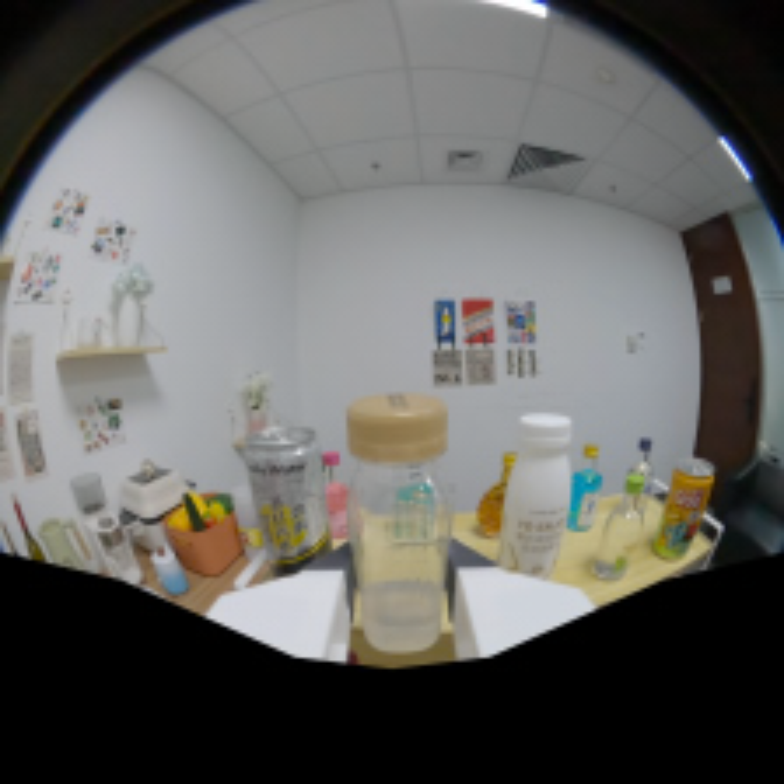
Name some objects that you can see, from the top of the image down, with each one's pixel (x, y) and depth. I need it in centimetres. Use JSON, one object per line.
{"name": "white vase", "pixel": [257, 418], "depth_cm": 136.7}
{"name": "silver beverage can", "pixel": [285, 463], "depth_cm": 18.2}
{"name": "blue liquid bottle", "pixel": [586, 484], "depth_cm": 26.7}
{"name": "pink bottle", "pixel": [334, 495], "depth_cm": 30.9}
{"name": "white plastic bottle", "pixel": [537, 498], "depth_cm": 18.2}
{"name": "clear glass bottle", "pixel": [491, 505], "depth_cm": 29.3}
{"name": "clear glass bottle", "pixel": [624, 526], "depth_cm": 17.2}
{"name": "orange basket", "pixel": [218, 547], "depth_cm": 60.2}
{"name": "light blue bottle", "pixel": [169, 572], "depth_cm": 46.7}

